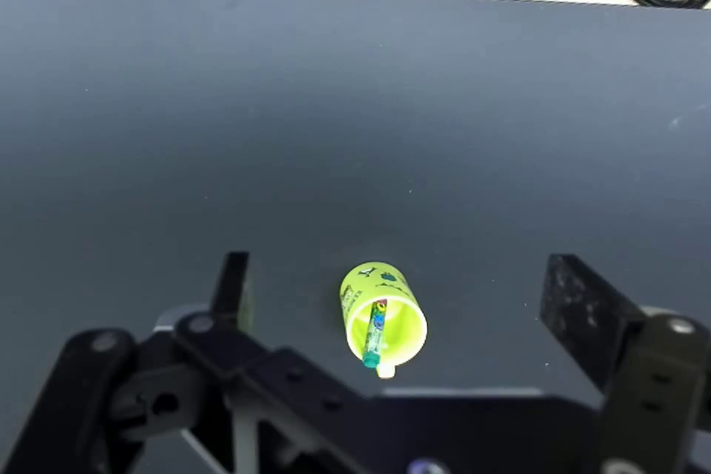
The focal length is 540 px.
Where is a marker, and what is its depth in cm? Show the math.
Location: (376, 319)
Edge pixels: (370, 367), (378, 301)
Size in the image = sqrt((378 - 370)^2 + (367 - 301)^2) = 66 px
Real size ≈ 7.4 cm
Distance from the camera = focal length * real size / size in the image = 540 * 7.4 / 66 = 60.5 cm
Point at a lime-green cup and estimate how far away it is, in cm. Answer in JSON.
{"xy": [373, 283], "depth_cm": 61.8}
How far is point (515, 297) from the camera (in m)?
0.686
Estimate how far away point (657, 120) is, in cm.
62.3
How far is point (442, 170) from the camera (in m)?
0.634
